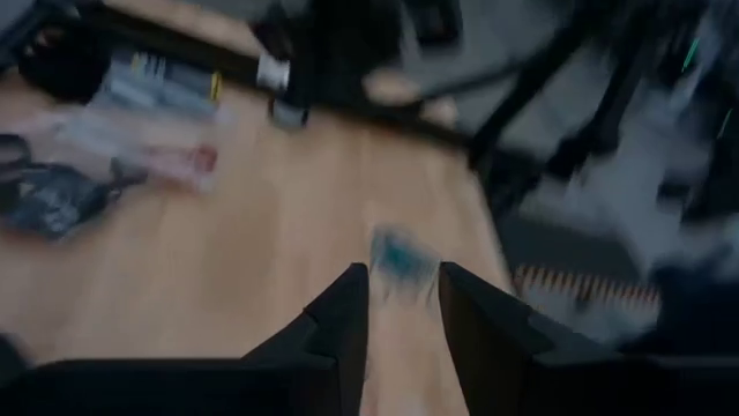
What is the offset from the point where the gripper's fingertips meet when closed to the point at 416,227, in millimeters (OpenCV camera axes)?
(60, 6, 481)

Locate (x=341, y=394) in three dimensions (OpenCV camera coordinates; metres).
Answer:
(-0.006, 0.035, 0.071)

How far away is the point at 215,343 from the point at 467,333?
35.0 cm

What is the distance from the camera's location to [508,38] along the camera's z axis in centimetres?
374.3

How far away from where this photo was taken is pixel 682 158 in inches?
150.57

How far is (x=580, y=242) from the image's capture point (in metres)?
2.05

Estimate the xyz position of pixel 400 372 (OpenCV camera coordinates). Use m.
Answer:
(0.033, 0.188, 0.435)

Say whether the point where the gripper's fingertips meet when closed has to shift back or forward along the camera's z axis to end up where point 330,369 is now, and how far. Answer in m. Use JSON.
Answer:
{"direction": "back", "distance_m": 0.051}

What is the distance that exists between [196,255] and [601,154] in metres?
0.78

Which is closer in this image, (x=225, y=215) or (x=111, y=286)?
(x=111, y=286)

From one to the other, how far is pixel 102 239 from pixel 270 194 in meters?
0.20

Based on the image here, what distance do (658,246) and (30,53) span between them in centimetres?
309.0

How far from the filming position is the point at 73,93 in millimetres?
451

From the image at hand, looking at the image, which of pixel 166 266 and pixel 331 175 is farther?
pixel 331 175

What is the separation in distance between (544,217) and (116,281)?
81.39 inches

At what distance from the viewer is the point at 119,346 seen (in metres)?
0.33

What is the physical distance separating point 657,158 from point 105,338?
437.0cm

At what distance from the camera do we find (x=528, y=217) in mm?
1974

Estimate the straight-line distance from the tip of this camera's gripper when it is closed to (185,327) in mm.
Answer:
334

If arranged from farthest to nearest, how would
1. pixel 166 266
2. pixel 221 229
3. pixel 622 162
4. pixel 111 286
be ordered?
1. pixel 622 162
2. pixel 221 229
3. pixel 166 266
4. pixel 111 286

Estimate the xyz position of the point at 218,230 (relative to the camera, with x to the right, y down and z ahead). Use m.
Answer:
(-0.181, 0.023, 0.442)

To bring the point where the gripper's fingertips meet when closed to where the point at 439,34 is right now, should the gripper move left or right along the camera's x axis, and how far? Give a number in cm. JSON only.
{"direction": "right", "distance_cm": 4.4}

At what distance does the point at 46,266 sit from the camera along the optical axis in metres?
0.34

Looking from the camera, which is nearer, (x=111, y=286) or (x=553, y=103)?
(x=111, y=286)

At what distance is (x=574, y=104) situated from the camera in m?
3.38

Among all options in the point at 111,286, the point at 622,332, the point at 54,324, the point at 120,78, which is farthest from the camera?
the point at 622,332

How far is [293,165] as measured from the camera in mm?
554
